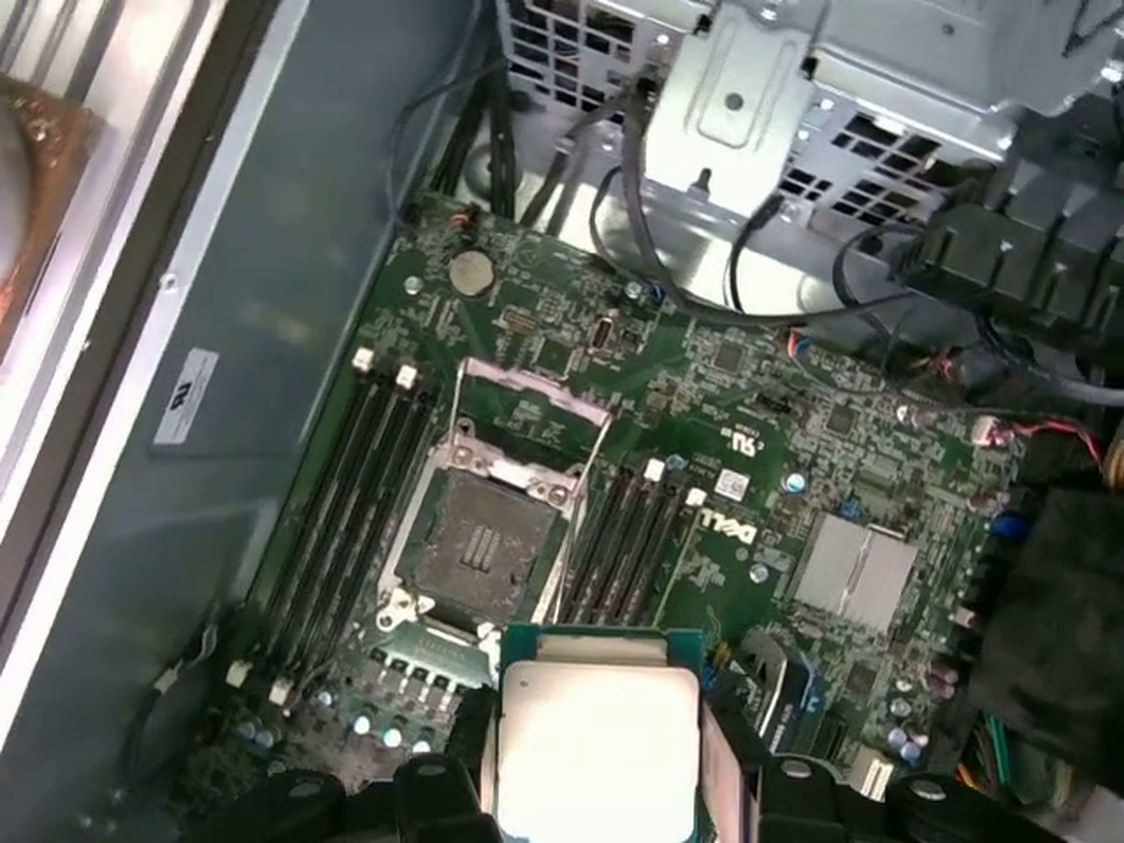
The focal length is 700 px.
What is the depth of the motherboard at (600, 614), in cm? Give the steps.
Real span ~ 30.7 cm
Edge pixels: (292, 492), (926, 744)
Span in the image = sqrt((926 - 292)**2 + (744 - 492)**2) = 682 px
Distance = focal length * real span / span in the image = 700 * 30.7 / 682 = 31.5 cm
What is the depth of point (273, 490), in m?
0.30
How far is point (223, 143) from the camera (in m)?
0.17
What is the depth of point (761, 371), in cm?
31.9
